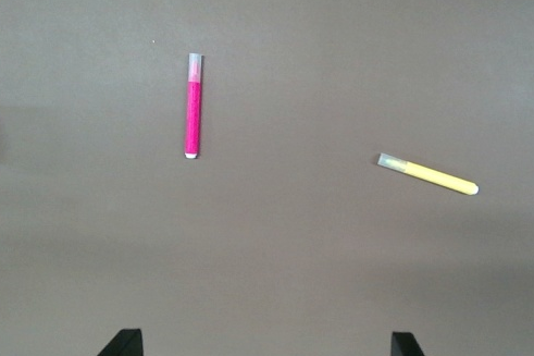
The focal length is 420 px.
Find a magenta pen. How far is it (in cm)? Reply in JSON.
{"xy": [194, 60], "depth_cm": 53.3}
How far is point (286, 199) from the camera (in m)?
0.561
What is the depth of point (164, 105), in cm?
54.8
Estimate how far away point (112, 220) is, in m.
0.581
